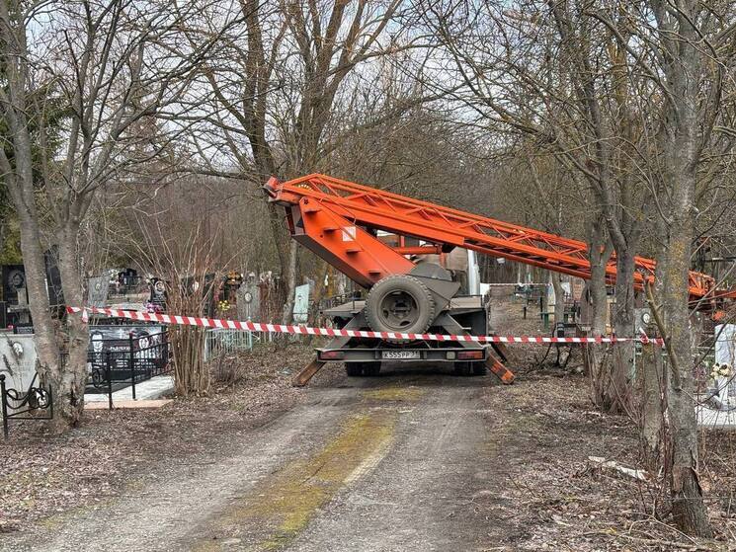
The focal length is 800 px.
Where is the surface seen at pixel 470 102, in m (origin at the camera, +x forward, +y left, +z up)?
(9.92, -1.27, 2.15)

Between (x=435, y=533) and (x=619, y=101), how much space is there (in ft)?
18.5

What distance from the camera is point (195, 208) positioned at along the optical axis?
23.7 m

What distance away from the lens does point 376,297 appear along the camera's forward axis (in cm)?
1277

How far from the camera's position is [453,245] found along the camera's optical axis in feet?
43.8

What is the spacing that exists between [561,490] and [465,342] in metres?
6.34

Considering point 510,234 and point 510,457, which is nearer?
point 510,457

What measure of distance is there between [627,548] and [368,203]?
930 centimetres

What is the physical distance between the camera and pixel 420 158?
2101 cm

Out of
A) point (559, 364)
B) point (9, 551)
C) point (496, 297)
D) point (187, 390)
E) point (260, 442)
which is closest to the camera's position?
point (9, 551)

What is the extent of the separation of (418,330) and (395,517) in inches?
270

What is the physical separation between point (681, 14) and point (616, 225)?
516 cm

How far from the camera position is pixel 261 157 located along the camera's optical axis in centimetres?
1864

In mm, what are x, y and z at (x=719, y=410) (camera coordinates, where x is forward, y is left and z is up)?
(7752, -3404, -1300)

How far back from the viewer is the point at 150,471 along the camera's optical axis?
7693 mm

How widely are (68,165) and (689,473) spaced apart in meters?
7.42

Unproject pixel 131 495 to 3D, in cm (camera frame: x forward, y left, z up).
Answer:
(684, 202, -187)

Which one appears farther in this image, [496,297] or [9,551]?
[496,297]

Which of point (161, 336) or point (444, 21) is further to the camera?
point (161, 336)

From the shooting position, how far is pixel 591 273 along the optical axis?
13013mm

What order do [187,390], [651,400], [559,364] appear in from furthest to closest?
[559,364] > [187,390] > [651,400]

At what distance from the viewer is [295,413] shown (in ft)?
35.8

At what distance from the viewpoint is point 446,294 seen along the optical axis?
12890mm
